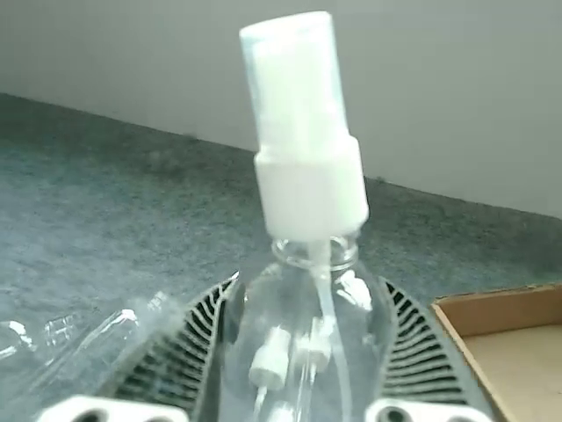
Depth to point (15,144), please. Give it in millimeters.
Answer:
Roughly 456 millimeters from the viewpoint.
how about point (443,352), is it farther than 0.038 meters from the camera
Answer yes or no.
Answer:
Yes
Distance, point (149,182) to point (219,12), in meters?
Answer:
Roughly 0.197 meters in a straight line.
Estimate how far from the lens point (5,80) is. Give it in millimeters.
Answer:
Maybe 559 millimeters.
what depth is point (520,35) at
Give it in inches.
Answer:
The camera is 14.3 inches from point (520,35).
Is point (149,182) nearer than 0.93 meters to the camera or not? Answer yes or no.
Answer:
Yes
